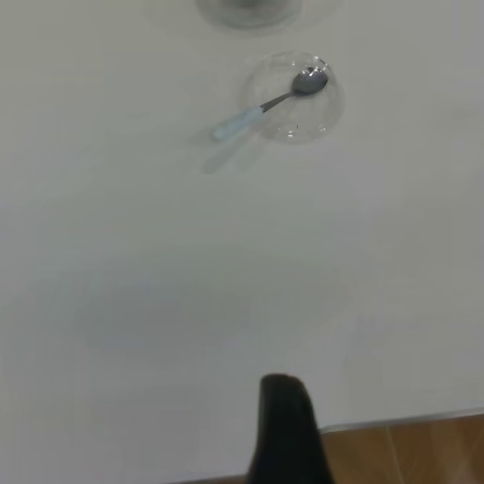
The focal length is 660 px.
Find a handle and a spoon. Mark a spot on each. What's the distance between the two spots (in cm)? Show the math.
Handle: at (223, 131), depth: about 56.3 cm
Spoon: at (310, 82), depth: about 58.6 cm
Offset in the image plane: about 9.0 cm
Depth offset = 58.6 - 56.3 = 2.3 cm
Straight-line distance = sqrt(offset in the image plane^2 + depth offset^2) = sqrt(9.0^2 + 2.3^2) = 9.3 cm
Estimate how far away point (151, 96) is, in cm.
58.3
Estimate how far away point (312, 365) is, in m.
0.478
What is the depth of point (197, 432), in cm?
45.8
